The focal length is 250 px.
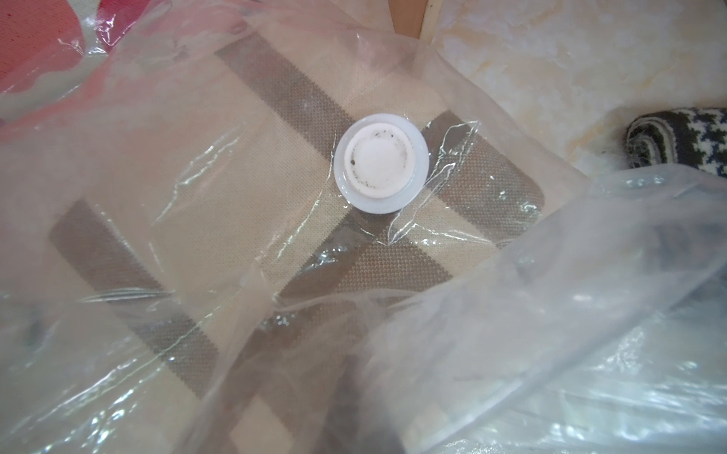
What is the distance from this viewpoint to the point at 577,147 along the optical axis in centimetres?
26.7

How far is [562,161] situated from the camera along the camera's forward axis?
26.5cm

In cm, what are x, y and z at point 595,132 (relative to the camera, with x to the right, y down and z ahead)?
(25.0, -9.0, 26.9)

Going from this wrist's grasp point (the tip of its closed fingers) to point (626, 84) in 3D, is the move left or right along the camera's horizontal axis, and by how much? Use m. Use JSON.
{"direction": "right", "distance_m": 0.292}

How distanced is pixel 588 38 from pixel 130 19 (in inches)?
20.41

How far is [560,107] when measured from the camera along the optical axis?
27.5 cm

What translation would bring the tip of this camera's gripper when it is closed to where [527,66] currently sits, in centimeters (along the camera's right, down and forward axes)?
(18.8, -21.5, 18.8)

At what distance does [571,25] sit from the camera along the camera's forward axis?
0.290 meters

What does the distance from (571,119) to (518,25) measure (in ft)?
0.392

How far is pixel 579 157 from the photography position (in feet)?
0.872

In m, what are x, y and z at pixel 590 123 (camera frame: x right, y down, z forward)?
(0.246, -0.099, 0.271)

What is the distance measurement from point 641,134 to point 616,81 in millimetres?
71

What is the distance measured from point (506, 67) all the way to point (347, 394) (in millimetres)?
341

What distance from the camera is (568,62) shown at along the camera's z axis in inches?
11.13

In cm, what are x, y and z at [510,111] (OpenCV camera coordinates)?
(16.3, -11.3, 27.5)

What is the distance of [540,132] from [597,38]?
0.428 ft

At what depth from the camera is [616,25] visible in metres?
0.288

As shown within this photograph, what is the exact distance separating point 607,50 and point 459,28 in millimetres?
165

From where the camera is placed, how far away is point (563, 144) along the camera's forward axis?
0.268 metres

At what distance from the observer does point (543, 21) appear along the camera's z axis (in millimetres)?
292

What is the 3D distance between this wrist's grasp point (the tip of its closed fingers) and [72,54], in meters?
0.445
